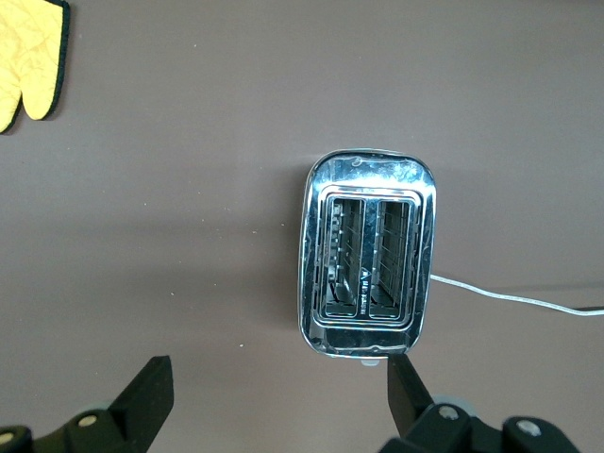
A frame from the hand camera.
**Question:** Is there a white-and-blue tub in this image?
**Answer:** No.

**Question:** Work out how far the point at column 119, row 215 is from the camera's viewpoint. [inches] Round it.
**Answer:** Roughly 23 in.

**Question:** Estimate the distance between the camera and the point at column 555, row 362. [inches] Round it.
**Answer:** 25 in or so.

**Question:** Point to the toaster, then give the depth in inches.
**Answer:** column 368, row 260, 17 in

